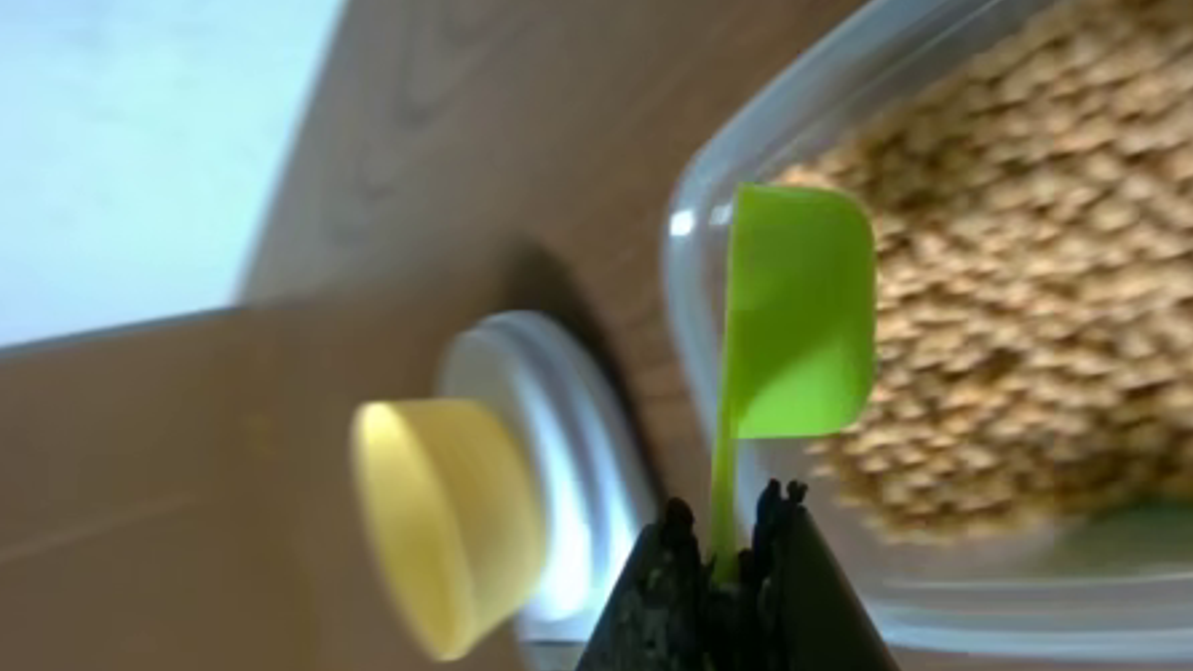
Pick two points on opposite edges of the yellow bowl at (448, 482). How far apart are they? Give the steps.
Actual size ≈ 10.1 cm
Edges: (427, 398), (480, 636)
Apparent size = √((480 − 427)² + (636 − 398)²) = 244 px
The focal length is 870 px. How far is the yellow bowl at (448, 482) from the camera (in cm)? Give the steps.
Distance from the camera = focal length × actual size ÷ apparent size = 870 × 10.1 ÷ 244 = 36.0 cm
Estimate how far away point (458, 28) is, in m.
0.447
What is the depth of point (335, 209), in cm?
66.5
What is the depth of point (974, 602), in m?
0.167
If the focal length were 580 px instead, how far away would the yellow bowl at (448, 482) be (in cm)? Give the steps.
Distance from the camera = focal length × actual size ÷ apparent size = 580 × 10.1 ÷ 244 = 24.0 cm
